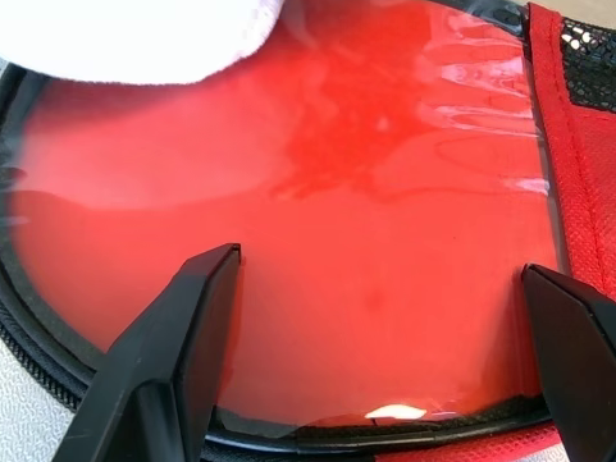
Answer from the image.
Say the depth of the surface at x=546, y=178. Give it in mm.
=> ~143 mm
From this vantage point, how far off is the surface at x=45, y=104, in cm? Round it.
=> ~15 cm
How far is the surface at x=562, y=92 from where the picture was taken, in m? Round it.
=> ~0.16 m
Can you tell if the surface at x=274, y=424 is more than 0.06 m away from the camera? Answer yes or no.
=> yes
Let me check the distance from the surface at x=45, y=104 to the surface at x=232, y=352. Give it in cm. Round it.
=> ~9 cm
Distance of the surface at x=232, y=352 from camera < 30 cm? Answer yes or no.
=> yes
